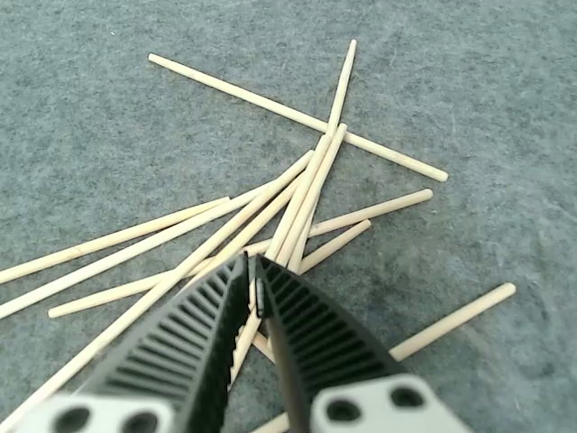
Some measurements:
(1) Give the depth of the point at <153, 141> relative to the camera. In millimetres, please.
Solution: 197 millimetres.
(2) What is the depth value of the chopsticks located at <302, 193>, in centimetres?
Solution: 18 centimetres.
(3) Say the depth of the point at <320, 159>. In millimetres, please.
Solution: 187 millimetres.
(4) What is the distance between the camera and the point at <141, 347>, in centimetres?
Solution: 9 centimetres.
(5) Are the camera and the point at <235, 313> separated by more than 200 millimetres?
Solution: No.
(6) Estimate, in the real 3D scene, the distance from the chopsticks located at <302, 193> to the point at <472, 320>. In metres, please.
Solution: 0.09 metres.
